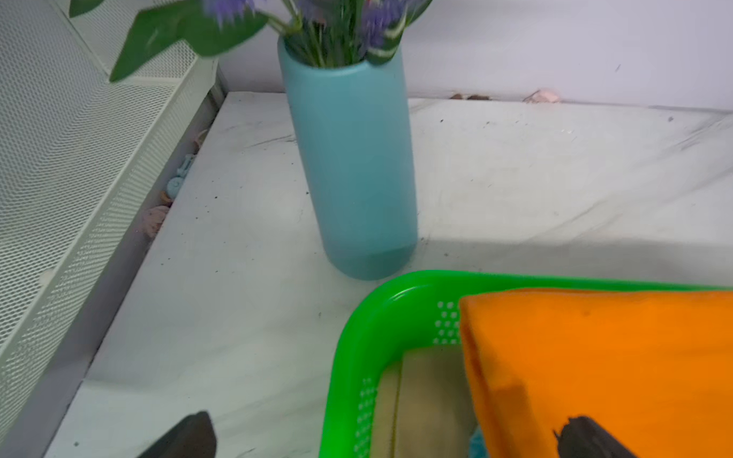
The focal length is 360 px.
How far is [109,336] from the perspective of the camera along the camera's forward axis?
36.0cm

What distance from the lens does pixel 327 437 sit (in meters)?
0.209

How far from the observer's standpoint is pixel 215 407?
0.315m

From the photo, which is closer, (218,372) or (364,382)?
(364,382)

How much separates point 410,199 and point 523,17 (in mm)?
272

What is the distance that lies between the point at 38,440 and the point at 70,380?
4.3 centimetres

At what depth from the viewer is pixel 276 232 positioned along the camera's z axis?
40.9 cm

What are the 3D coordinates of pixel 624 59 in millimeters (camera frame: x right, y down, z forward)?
(314, -192, 414)

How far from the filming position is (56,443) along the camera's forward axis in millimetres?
313

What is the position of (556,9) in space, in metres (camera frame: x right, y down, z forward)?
(0.217, -0.233, 0.394)

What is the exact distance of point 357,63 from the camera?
215 mm

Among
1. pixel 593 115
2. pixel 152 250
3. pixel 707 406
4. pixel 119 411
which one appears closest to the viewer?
pixel 707 406

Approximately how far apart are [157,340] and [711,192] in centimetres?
61.4

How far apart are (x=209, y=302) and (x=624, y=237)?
0.437m

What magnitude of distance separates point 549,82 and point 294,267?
38.9cm

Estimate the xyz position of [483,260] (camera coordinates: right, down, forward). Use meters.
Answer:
(0.123, 0.030, 0.367)

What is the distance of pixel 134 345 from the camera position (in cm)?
35.3

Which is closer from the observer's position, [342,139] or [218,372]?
[342,139]

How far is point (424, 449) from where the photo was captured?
241 mm

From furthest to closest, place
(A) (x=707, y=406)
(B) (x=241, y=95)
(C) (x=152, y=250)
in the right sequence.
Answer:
(B) (x=241, y=95)
(C) (x=152, y=250)
(A) (x=707, y=406)

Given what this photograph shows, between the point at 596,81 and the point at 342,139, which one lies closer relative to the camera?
the point at 342,139

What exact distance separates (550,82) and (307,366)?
43.5 centimetres

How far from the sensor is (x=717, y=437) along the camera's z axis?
0.512 ft
